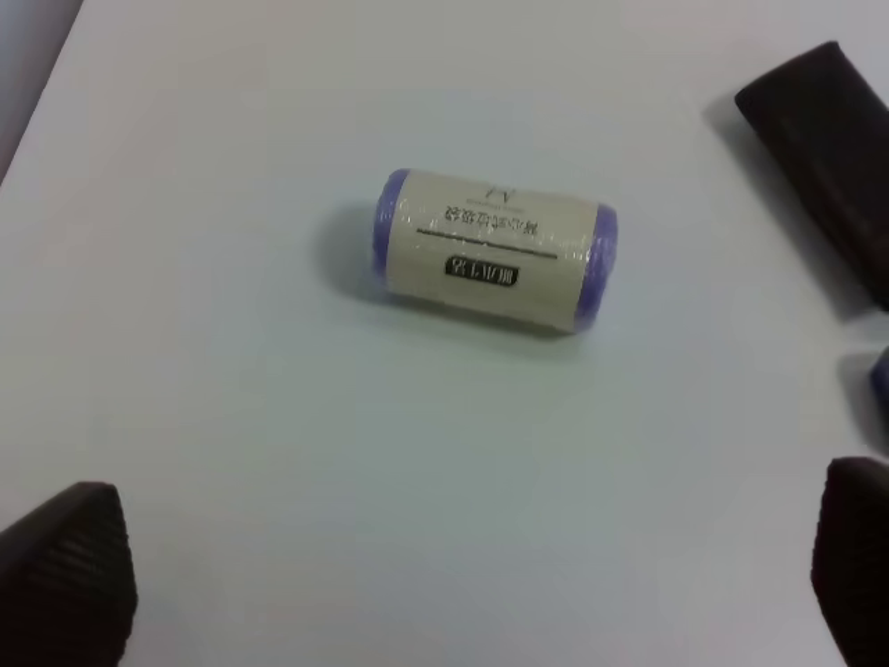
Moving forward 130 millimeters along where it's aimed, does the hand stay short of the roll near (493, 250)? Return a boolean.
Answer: true
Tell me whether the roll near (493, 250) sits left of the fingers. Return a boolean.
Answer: false
